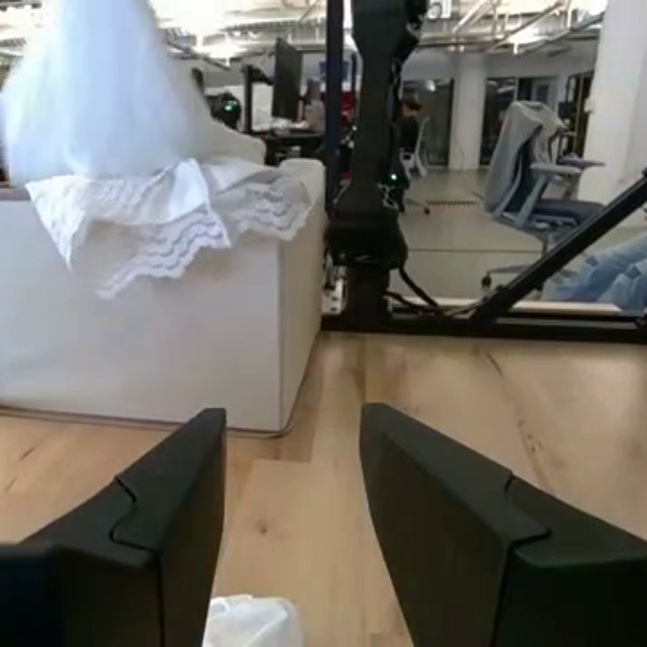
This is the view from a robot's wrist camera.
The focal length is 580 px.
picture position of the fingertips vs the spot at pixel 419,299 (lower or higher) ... Lower.
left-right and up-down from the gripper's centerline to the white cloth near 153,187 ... Left: 3.2in, up: 0.1in.
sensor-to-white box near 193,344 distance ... 19.5in.
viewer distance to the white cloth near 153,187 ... 17.9in.
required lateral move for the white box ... Left.
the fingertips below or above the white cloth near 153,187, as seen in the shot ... Below.
